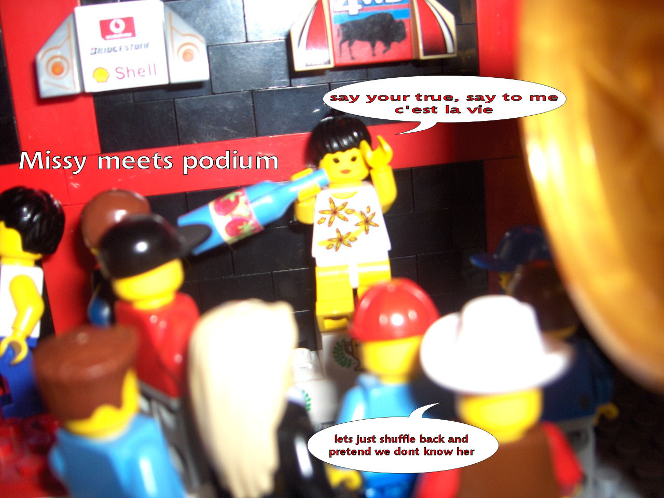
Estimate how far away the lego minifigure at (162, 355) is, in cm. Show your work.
Endpoints: (187, 226), (190, 494)
Real span ≈ 4.2 cm
Apparent span = √((190 - 187)² + (494 - 226)²) = 268 px
Focal length ≈ 750 px
Depth = focal length × real span / apparent span = 750 × 4.2 / 268 = 11.8 cm
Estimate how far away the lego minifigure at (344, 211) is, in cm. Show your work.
Endpoints: (340, 114), (347, 326)
Real span ≈ 4.2 cm
Apparent span = √((347 - 340)² + (326 - 114)²) = 212 px
Depth = focal length × real span / apparent span = 750 × 4.2 / 212 = 14.9 cm
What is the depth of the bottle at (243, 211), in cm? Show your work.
Endpoints: (182, 226), (320, 169)
Real span ≈ 2.9 cm
Apparent span = √((320 - 182)² + (226 - 169)²) = 149 px
Depth = focal length × real span / apparent span = 750 × 2.9 / 149 = 14.6 cm
